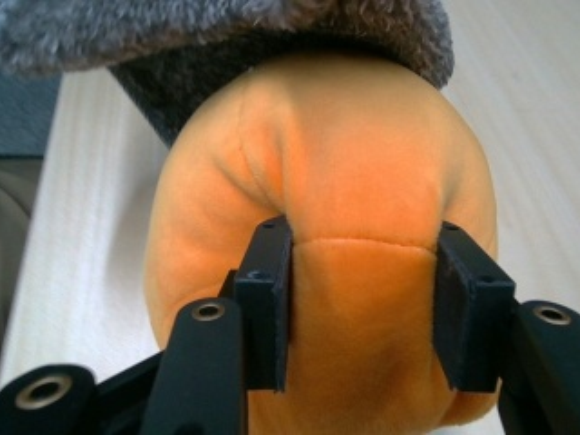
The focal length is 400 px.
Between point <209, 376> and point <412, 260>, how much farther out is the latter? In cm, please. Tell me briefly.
About 3cm further away.
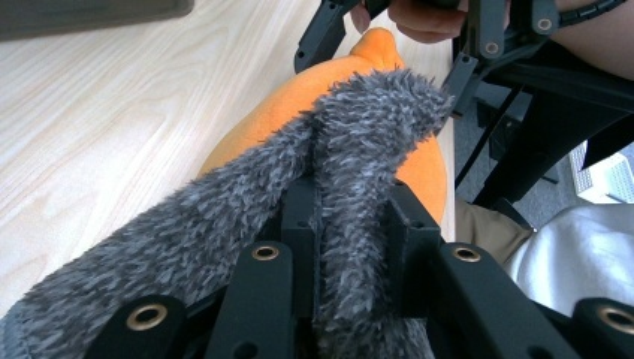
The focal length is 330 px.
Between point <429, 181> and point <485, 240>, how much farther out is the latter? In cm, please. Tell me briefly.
About 23cm further away.
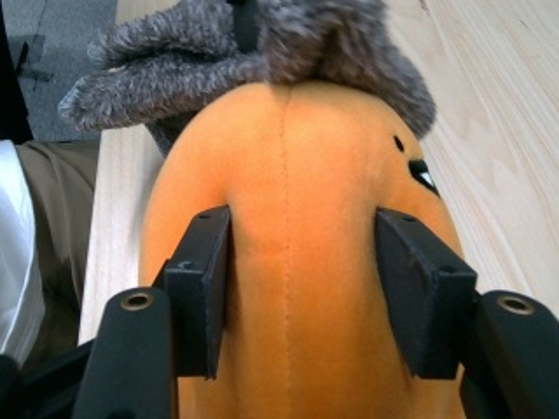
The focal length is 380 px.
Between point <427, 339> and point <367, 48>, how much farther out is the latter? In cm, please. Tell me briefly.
About 5cm further away.
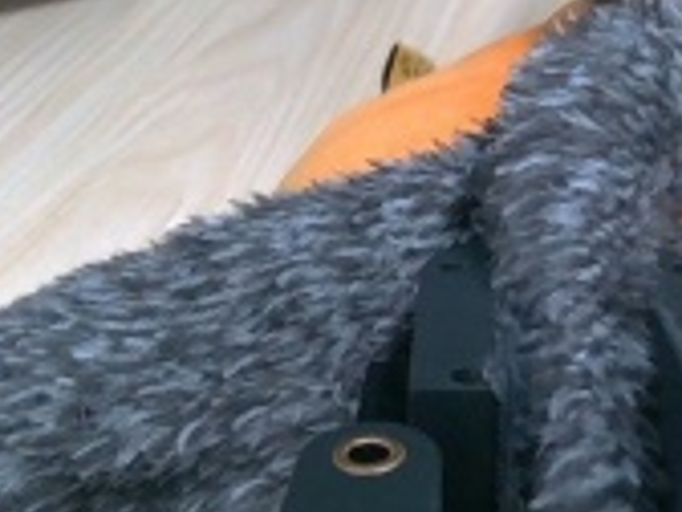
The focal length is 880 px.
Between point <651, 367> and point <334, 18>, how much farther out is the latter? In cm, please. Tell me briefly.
About 24cm further away.
